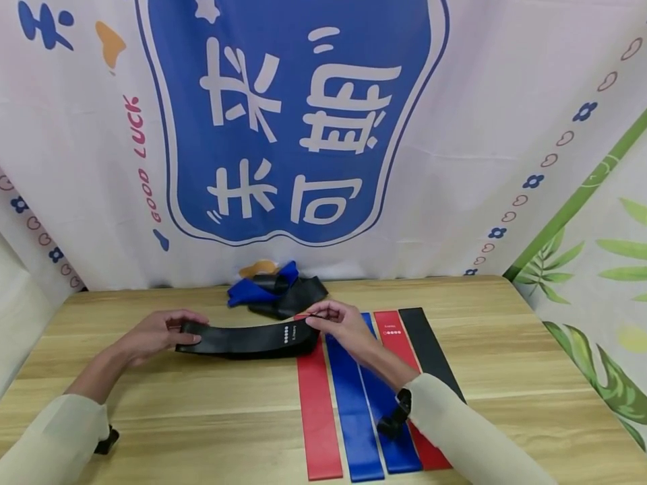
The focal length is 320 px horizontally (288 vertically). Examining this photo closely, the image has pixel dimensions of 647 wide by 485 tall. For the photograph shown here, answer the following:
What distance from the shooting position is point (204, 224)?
579 mm

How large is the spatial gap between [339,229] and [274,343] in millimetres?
267

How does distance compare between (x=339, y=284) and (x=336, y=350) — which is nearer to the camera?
(x=336, y=350)

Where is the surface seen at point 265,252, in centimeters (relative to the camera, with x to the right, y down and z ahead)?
(-11.9, 2.4, 66.1)

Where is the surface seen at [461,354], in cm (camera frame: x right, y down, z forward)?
(25.8, 23.4, 62.8)

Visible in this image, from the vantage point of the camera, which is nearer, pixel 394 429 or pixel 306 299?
pixel 394 429

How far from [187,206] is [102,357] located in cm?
28.5

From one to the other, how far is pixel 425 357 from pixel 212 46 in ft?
2.111

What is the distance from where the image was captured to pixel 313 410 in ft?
1.722

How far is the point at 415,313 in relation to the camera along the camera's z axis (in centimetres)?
69.9

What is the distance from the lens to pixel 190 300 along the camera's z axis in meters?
0.668

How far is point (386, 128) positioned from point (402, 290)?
0.408 meters

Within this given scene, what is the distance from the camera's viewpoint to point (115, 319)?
0.618 meters

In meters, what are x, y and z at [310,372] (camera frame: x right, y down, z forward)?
(-0.024, 0.257, 0.575)

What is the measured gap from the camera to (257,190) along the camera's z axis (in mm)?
564

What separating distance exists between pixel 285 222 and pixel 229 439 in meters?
0.404

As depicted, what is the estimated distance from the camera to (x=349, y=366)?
58.8cm

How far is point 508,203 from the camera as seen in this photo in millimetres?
650

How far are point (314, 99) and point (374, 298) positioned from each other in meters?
0.473

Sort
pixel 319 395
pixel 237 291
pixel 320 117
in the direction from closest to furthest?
pixel 320 117
pixel 319 395
pixel 237 291

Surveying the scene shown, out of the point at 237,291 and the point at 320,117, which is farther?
the point at 237,291

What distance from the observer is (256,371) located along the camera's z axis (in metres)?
0.568

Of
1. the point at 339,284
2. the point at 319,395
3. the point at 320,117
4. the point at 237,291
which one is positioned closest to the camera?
the point at 320,117
